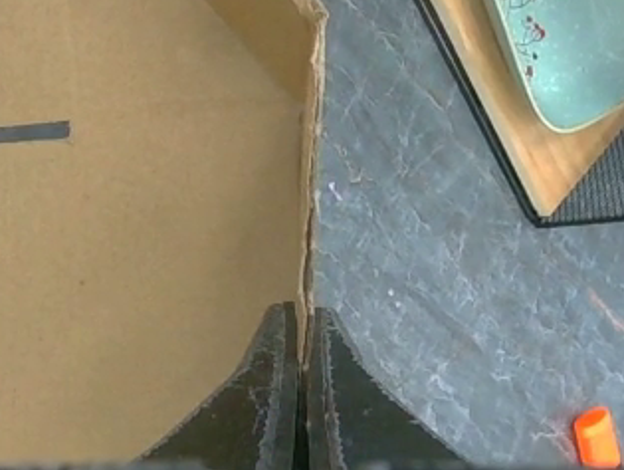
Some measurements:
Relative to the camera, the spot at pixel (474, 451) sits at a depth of 40.3 cm.
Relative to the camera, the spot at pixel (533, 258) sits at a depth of 44.0 cm.
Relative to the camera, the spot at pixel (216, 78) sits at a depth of 17.9 cm.
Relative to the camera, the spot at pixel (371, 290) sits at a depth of 36.8 cm.
